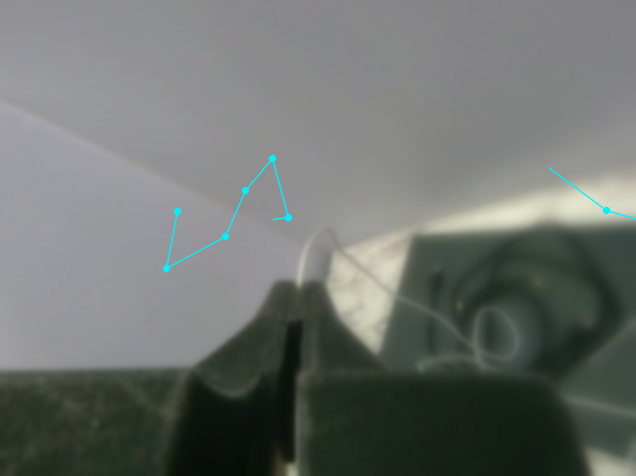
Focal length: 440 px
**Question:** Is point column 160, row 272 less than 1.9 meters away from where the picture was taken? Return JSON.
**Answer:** {"answer": true}

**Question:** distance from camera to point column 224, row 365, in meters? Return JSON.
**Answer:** {"answer_m": 0.075}

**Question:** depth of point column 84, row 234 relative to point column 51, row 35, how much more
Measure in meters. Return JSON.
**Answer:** {"answer_m": 0.211}

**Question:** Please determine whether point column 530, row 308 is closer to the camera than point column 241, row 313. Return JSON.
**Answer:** {"answer": true}

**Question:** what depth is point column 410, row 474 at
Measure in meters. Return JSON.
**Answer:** {"answer_m": 0.029}

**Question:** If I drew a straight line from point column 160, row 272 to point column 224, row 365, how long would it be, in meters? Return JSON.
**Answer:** {"answer_m": 0.959}

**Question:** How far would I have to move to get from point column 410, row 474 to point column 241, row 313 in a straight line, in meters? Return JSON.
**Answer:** {"answer_m": 1.067}

